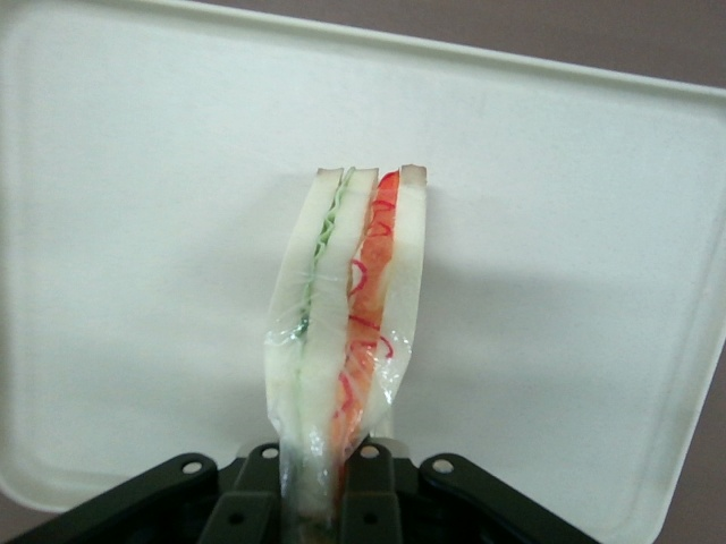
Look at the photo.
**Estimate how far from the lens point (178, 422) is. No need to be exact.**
24 centimetres.

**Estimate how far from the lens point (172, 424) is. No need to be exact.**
25 centimetres.

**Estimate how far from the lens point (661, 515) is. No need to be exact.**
26 centimetres.

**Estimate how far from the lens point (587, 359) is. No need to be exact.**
24 centimetres.

